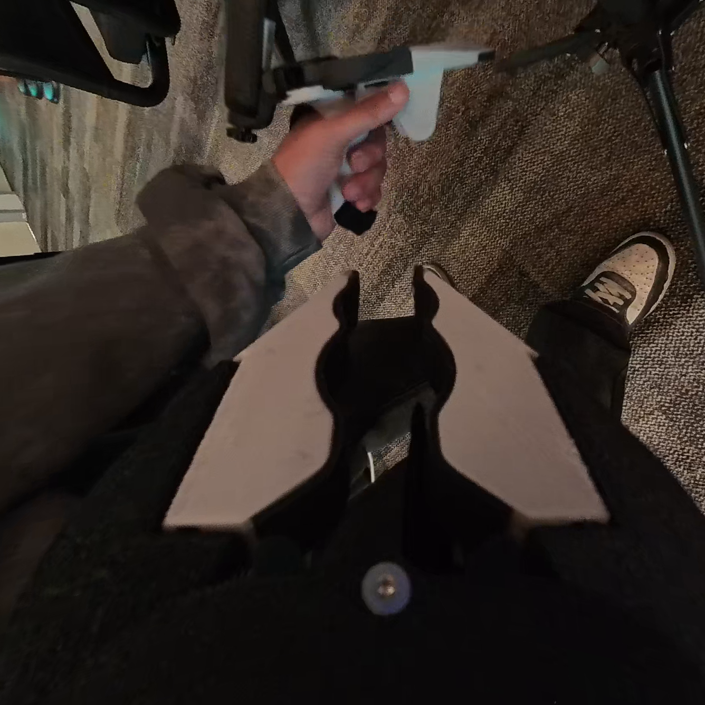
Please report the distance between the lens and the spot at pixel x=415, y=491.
around 10.7in
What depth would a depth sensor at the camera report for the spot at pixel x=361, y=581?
around 2.2in
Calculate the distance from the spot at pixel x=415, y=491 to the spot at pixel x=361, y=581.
around 9.0in
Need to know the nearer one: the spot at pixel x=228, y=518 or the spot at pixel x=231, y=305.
the spot at pixel x=228, y=518
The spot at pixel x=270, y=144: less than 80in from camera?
yep
